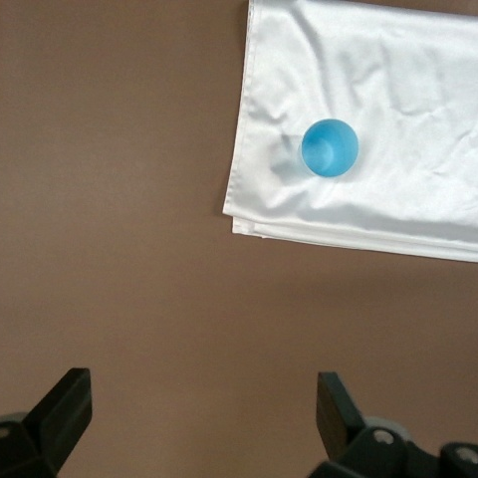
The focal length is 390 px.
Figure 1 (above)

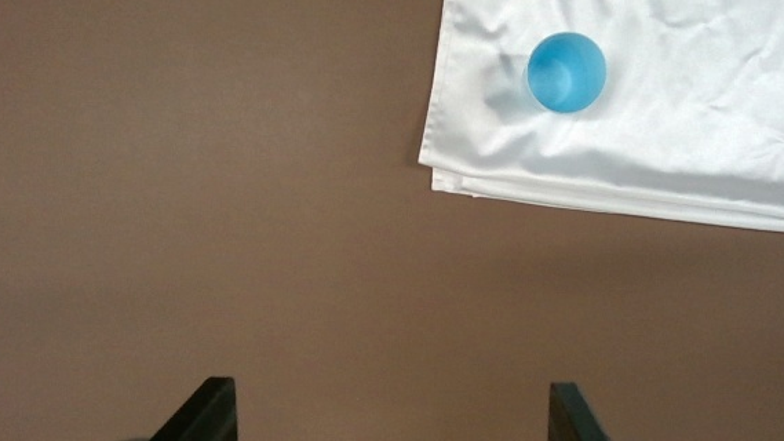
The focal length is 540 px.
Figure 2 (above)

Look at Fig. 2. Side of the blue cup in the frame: right.
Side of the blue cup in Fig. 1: right.
